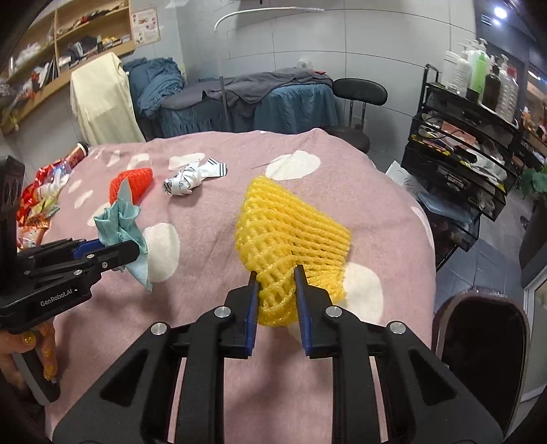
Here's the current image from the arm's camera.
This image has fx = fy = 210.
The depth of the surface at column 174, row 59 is 192 cm.
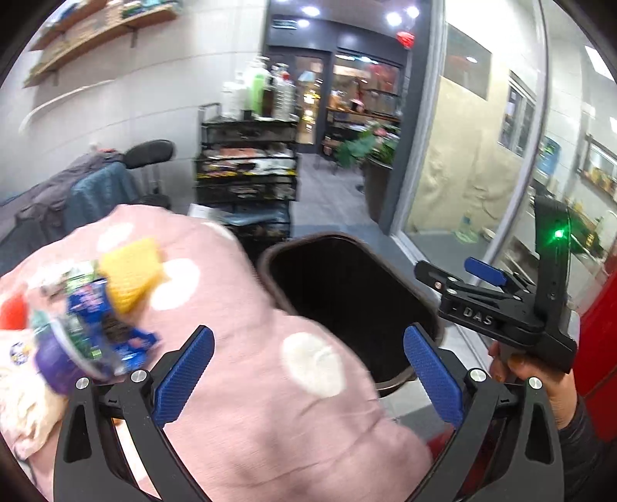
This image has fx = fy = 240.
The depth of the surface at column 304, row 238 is 45 cm.
